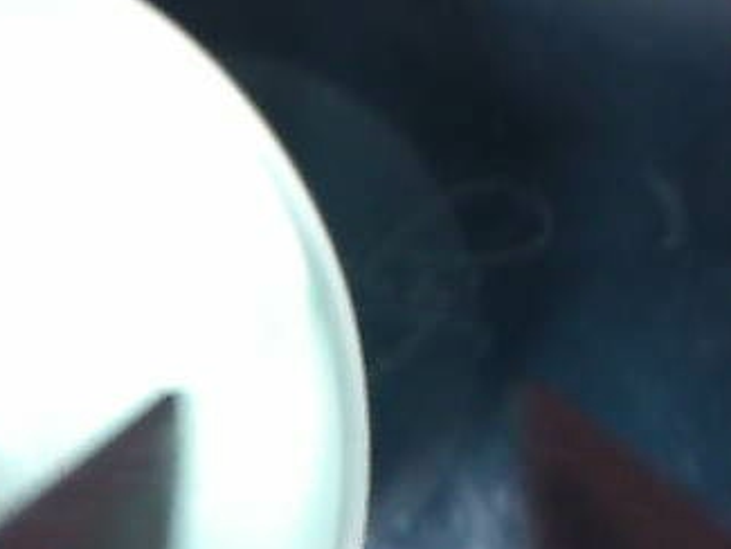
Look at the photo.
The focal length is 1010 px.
Operator: Does point column 597, row 131 appear deeper in the image than point column 592, row 442?
Robot: yes
Operator: Calculate the distance from point column 513, row 196 to point column 356, row 469. In centimetres, please. Round it. Number only.
Robot: 6
Operator: Compare the depth of point column 356, row 469 and point column 513, row 196. Which is farther?
Robot: point column 513, row 196
Operator: Please report the distance between the lens and point column 23, row 201. In centimetres, please. Round it. Number only.
Robot: 17
Operator: what is distance of point column 558, row 228 to the camera
In centimetres, please. Round it. Number only.
Robot: 16
